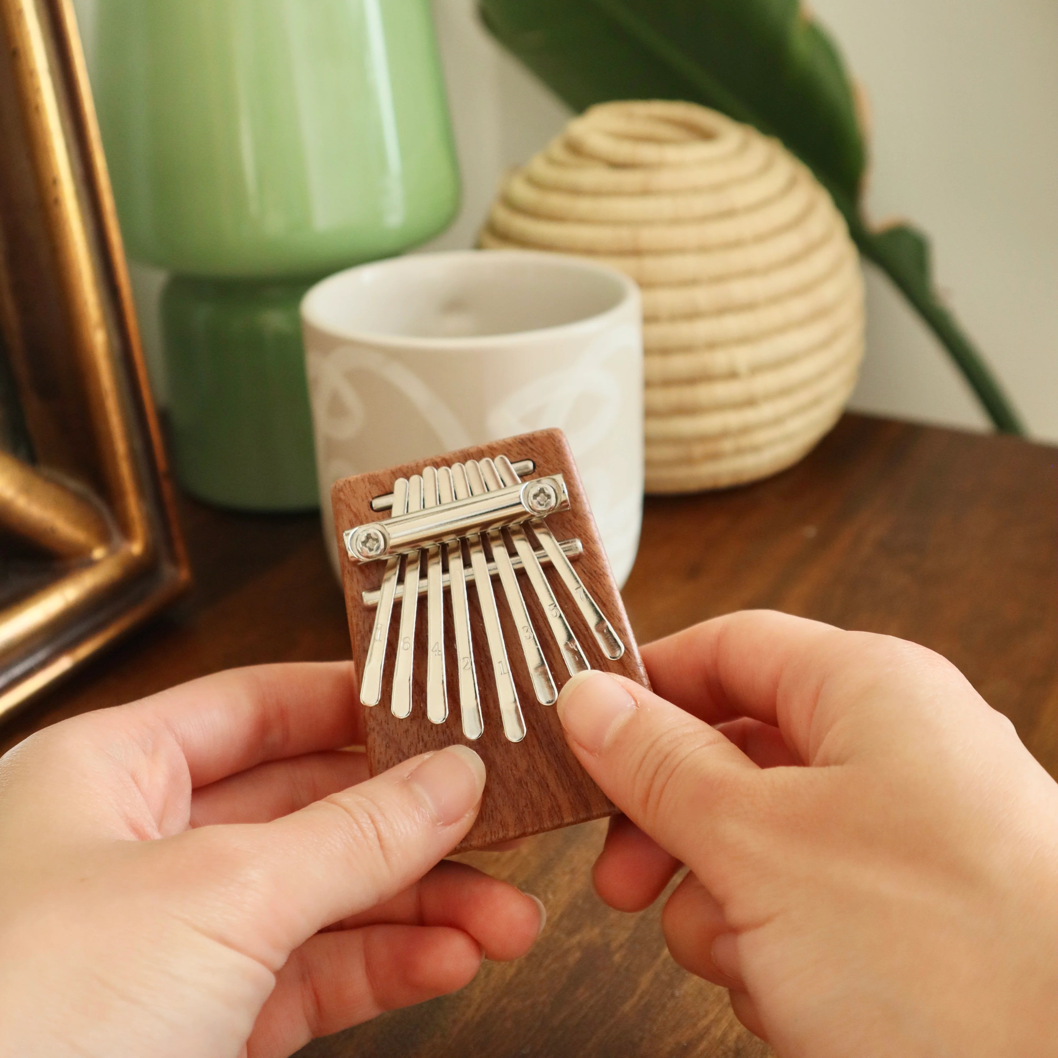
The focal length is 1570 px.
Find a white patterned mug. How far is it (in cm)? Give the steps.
Pixel: (479, 370)
Edge pixels: (305, 342), (641, 396)
Apparent size = √((641 - 305)² + (396 - 342)²) = 340 px
True size ≈ 8.9 cm
Depth = focal length · true size / apparent size = 1570 · 8.9 / 340 = 41.1 cm
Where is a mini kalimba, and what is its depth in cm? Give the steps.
Pixel: (480, 620)
Edge pixels: (452, 452), (522, 836)
Apparent size = √((522 - 452)² + (836 - 452)²) = 390 px
True size ≈ 8.5 cm
Depth = focal length · true size / apparent size = 1570 · 8.5 / 390 = 34.2 cm
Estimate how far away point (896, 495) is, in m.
0.520
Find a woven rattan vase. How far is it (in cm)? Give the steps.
Pixel: (706, 279)
Edge pixels: (595, 108), (814, 445)
Apparent size = √((814 - 595)² + (445 - 108)²) = 402 px
True size ≈ 12.5 cm
Depth = focal length · true size / apparent size = 1570 · 12.5 / 402 = 48.8 cm
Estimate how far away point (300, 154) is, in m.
0.446
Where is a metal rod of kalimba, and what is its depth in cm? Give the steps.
Pixel: (492, 624)
Edge pixels: (456, 464), (518, 741)
Apparent size = √((518 - 456)² + (741 - 464)²) = 284 px
True size ≈ 6.0 cm
Depth = focal length · true size / apparent size = 1570 · 6.0 / 284 = 33.2 cm
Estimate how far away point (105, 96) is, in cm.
45.2
